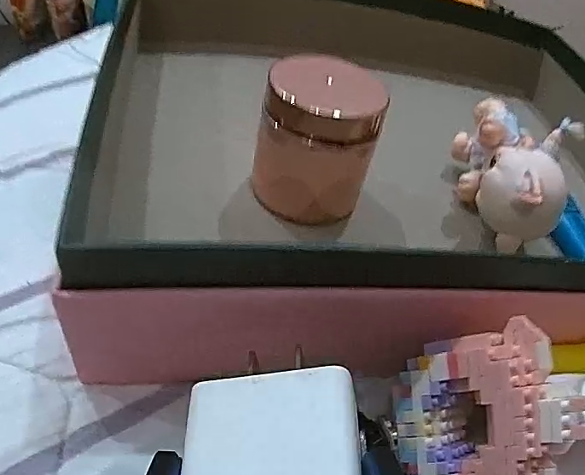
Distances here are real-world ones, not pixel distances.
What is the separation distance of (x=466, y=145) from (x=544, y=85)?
0.15 m

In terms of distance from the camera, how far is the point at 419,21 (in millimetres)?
323

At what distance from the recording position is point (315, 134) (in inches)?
7.18

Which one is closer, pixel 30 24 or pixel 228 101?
pixel 228 101

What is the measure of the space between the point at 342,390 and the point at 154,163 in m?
0.15

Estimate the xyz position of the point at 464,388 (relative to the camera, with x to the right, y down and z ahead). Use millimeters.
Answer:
(50, 42, 140)

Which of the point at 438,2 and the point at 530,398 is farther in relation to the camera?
the point at 438,2

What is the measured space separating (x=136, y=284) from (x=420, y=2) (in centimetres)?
28.1

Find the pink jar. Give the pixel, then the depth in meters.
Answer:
(320, 146), 0.186 meters

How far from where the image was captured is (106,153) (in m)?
0.18

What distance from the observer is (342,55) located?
1.086 feet

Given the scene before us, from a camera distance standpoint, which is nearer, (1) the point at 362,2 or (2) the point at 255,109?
(2) the point at 255,109

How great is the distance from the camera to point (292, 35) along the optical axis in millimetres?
317

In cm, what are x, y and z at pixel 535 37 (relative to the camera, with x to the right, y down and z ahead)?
(17.5, -15.2, 33.4)

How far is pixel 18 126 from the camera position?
234mm

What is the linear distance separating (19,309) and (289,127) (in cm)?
11.4

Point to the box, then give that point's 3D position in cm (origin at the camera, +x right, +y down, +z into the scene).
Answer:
(145, 177), at (-6.2, -2.7, 21.7)

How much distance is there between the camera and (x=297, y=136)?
0.609ft

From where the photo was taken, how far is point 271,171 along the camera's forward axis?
0.20 m
